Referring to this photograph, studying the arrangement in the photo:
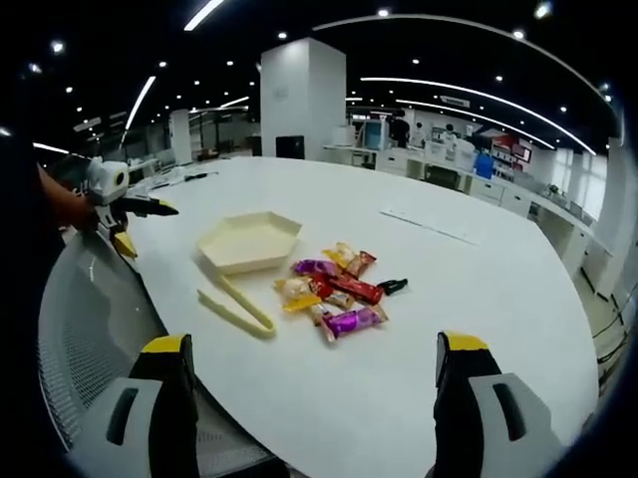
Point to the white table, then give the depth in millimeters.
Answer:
[478, 299], 280 millimeters

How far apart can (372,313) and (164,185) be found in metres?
1.256

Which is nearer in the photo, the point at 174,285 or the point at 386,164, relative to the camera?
the point at 174,285

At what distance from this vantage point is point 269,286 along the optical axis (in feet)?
1.067

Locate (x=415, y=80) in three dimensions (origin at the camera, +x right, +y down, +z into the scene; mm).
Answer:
(2300, -3762, 3314)

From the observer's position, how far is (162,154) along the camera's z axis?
13.813 ft

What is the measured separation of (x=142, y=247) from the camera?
1.353 feet

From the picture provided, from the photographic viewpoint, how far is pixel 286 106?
8.735 feet

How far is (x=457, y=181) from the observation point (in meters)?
2.636

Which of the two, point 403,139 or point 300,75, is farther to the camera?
point 403,139

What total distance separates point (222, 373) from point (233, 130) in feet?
22.182

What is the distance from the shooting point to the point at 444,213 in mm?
616

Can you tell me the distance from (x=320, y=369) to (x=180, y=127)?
661.5 cm

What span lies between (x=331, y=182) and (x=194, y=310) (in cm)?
74.7

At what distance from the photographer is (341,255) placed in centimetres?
36.0

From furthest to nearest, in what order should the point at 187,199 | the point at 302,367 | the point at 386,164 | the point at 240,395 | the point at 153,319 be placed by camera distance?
1. the point at 386,164
2. the point at 187,199
3. the point at 153,319
4. the point at 302,367
5. the point at 240,395

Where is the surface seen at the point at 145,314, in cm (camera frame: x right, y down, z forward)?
(-28.2, 11.7, 25.1)

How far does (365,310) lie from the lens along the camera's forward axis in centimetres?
26.2
